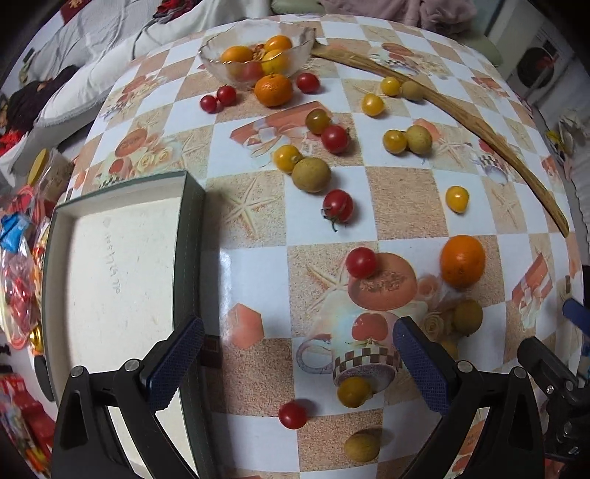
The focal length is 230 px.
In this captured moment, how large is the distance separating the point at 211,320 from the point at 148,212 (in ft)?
0.364

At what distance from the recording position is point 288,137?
0.180 metres

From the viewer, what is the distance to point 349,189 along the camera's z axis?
0.551 ft

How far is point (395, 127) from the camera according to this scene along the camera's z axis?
0.592 feet

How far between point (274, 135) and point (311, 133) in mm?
32

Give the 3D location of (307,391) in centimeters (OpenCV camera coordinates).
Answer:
(0.7, 9.8, 13.9)

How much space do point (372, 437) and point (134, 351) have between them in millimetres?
200

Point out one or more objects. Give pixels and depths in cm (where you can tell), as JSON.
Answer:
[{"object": "red tomato", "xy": [292, 415], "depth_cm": 12.1}, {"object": "glass bowl", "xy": [254, 48]}, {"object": "long curved wooden strip", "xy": [461, 111], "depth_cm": 17.6}, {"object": "empty box tray", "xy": [111, 265], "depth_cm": 15.9}, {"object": "yellow tomato", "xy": [352, 391], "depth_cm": 12.1}]

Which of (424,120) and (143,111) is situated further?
(143,111)

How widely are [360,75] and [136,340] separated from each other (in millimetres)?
353

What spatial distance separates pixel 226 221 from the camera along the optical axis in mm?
166

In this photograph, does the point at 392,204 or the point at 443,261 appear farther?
the point at 392,204

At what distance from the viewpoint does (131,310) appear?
0.150 meters

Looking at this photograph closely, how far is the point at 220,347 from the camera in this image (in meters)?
0.147

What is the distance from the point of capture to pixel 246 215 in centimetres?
16.7

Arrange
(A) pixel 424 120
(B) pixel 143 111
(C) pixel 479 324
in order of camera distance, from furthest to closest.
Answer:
(B) pixel 143 111 → (A) pixel 424 120 → (C) pixel 479 324

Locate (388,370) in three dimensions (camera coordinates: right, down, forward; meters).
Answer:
(0.066, 0.086, 0.139)

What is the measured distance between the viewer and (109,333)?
14.5 centimetres
